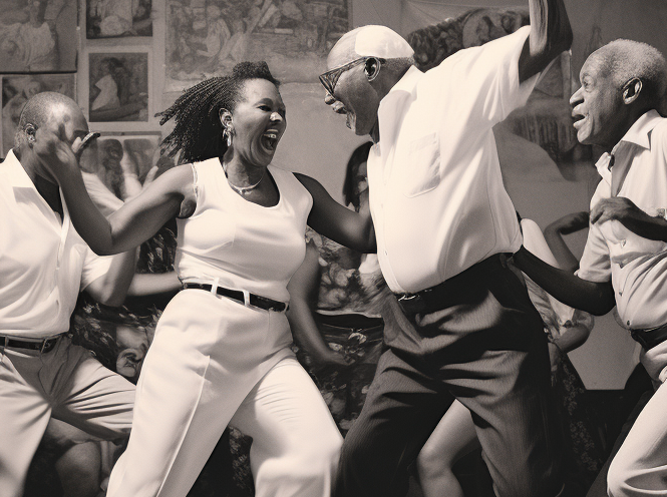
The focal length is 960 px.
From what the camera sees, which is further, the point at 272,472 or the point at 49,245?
the point at 49,245

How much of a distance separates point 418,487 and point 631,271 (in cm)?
124

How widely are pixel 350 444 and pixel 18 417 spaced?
104 cm

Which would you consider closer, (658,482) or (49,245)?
(658,482)

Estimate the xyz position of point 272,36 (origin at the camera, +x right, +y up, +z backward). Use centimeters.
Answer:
(-35, 118, -547)

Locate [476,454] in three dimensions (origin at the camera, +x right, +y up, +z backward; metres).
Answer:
(0.60, -0.86, -3.97)

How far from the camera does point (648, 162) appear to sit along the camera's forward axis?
2827 mm

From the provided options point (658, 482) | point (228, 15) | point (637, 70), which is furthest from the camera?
point (228, 15)

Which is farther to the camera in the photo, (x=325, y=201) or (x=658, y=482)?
(x=325, y=201)

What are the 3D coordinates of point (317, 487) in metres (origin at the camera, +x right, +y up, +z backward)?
(-0.04, -0.65, -2.56)

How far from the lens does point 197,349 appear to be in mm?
2611

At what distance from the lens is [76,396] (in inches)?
123

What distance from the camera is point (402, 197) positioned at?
2.87 m

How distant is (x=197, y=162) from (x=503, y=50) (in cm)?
96

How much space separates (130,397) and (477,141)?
4.54ft

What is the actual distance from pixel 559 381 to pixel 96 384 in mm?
1867

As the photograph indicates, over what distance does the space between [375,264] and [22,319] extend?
1933mm

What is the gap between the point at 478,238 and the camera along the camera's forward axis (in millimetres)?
2770

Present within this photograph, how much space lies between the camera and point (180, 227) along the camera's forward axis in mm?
2860

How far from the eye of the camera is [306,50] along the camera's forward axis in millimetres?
5474

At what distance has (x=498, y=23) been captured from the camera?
5.66m

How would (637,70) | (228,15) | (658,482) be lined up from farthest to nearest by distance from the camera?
1. (228,15)
2. (637,70)
3. (658,482)

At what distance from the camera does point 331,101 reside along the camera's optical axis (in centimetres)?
313
